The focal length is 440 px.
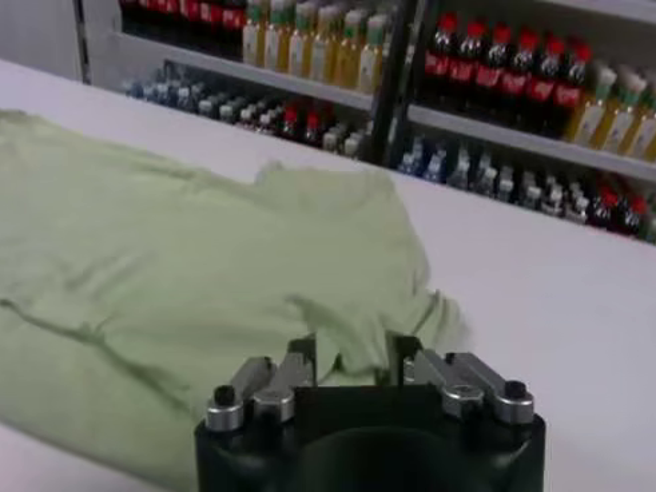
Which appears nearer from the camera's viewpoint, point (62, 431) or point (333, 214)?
point (62, 431)

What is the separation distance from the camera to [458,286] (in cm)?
41.7

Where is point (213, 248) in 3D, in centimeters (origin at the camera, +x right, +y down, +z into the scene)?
(-10.5, 0.2, 41.1)

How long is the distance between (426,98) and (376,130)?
175mm

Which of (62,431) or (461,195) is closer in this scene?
(62,431)

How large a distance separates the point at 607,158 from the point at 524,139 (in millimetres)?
219

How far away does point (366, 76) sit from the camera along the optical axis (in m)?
1.265

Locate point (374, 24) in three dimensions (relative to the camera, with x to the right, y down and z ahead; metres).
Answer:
(0.131, -0.612, 1.227)

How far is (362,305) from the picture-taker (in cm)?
36.8

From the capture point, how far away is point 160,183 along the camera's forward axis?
0.490 metres

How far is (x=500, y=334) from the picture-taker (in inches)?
14.49

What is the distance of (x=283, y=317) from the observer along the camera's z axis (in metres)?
0.350

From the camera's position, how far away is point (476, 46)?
1.171 meters

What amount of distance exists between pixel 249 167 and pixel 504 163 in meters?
1.108

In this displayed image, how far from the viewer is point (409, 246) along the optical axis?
1.497 feet

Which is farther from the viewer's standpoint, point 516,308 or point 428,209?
point 428,209

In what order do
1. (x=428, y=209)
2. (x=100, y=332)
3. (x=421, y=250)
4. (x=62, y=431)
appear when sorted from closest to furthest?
(x=62, y=431)
(x=100, y=332)
(x=421, y=250)
(x=428, y=209)

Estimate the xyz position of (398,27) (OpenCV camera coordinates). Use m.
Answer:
(0.177, -0.541, 1.095)

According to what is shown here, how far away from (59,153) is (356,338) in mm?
411

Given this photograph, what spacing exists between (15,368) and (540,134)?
4.103 feet

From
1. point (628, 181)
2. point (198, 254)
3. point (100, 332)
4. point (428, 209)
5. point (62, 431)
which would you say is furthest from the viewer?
point (628, 181)

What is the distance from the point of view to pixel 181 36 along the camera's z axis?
1399 millimetres

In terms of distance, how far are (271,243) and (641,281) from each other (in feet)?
1.342
